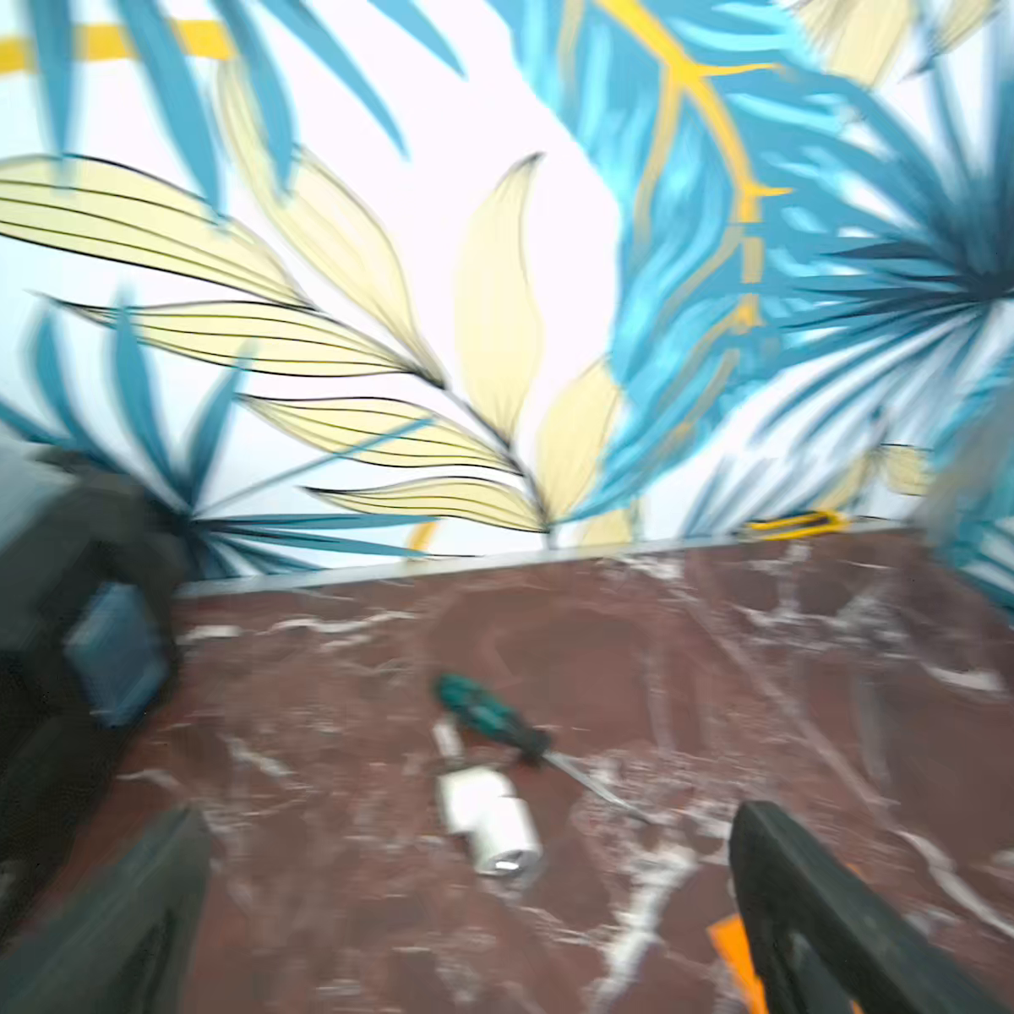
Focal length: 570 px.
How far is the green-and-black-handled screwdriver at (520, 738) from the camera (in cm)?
41.1
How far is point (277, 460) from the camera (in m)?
0.48
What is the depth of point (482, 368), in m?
0.48
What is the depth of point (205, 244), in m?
0.37
